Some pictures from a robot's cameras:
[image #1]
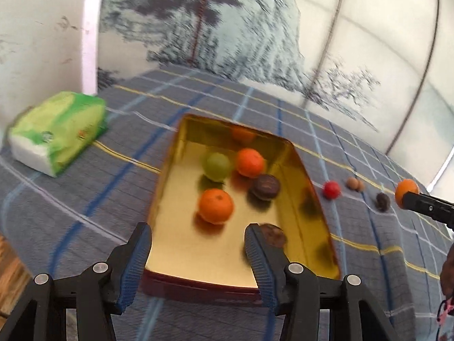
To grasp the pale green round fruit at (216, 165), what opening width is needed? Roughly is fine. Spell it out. Four centimetres.
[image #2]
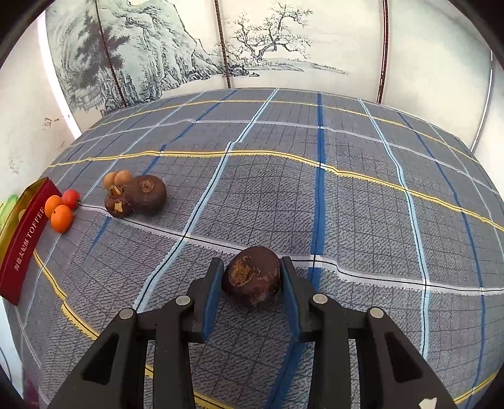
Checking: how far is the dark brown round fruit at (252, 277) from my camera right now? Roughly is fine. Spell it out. Ten centimetres.
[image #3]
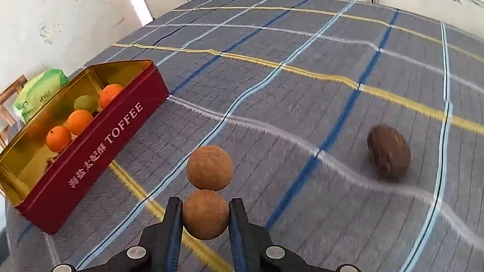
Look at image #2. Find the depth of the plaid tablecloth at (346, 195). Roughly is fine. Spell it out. Seventeen centimetres.
